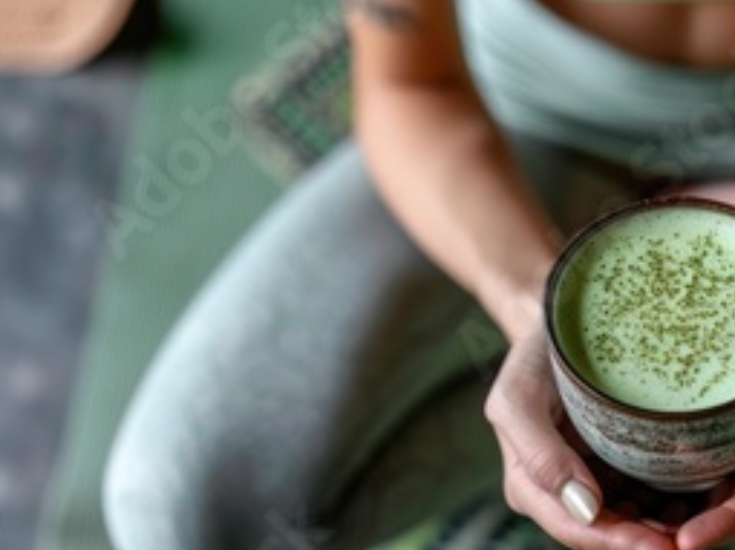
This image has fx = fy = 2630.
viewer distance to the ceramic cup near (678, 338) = 970mm
